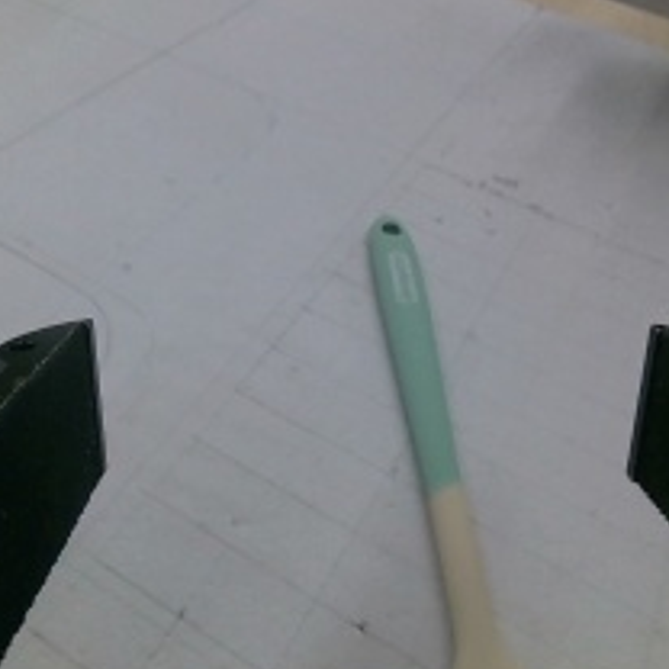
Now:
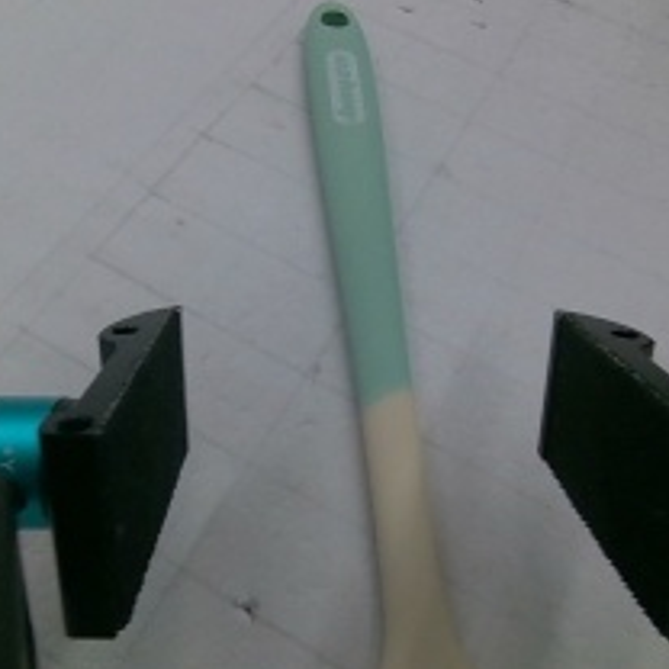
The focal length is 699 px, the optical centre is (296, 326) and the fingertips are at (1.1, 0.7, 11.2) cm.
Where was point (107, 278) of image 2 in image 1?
[248, 405]
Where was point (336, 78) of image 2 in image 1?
[396, 271]
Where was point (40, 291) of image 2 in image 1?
[204, 413]
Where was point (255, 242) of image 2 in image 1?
[346, 383]
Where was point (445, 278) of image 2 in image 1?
[478, 410]
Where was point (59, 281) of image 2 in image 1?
[216, 407]
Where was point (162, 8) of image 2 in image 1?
[266, 216]
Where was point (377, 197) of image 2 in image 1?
[430, 354]
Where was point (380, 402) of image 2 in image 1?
[440, 492]
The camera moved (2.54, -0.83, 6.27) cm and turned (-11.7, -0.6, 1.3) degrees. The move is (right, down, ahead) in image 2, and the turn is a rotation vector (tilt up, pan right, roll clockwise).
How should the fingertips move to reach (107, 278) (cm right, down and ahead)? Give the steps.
Match in image 1: (248, 405)
Lens distortion: small
With the camera's turn undone = (248, 405) rotated by (11.7, 0.6, -1.3) degrees = (256, 263)
Disparity in x = 256 - 107 = 149 px
Pixels from centre = 256 - 296 = -40 px
Depth = (focal length * move right - pixels from centre * move ahead) / disparity = (699 * 2.54 - (-40) * 6.27) / 149 = (1775.46 - (-250.8)) / 149 = 2026.26 / 149 = 13.6 cm
Right of the camera = (x - centre x) * depth / focal length = (107 - 296) * 13.6 / 699 = -3.7 cm
Down from the camera = (y - centre y) * depth / focal length = (278 - 326) * 13.6 / 699 = -0.9 cm
Offset = (right, down, depth) - fingertips = (-3.7, -0.9, 13.6) - (1.1, 0.7, 11.2) = (-4.8, -1.6, 2.4) cm
Between the fingers? no
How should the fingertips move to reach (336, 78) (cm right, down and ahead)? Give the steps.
Match in image 1: (396, 271)
Lens distortion: small
With the camera's turn undone = (396, 271) rotated by (11.7, 0.6, -1.3) degrees = (405, 120)
Disparity in x = 405 - 336 = 69 px
Pixels from centre = 405 - 296 = 109 px
Depth = (focal length * move right - pixels from centre * move ahead) / disparity = (699 * 2.54 - 109 * 6.27) / 69 = (1775.46 - 683.43) / 69 = 1092.03 / 69 = 15.8 cm
Right of the camera = (x - centre x) * depth / focal length = (336 - 296) * 15.8 / 699 = 0.9 cm
Down from the camera = (y - centre y) * depth / focal length = (78 - 326) * 15.8 / 699 = -5.6 cm
Offset = (right, down, depth) - fingertips = (0.9, -5.6, 15.8) - (1.1, 0.7, 11.2) = (-0.2, -6.3, 4.6) cm
Between the fingers? no
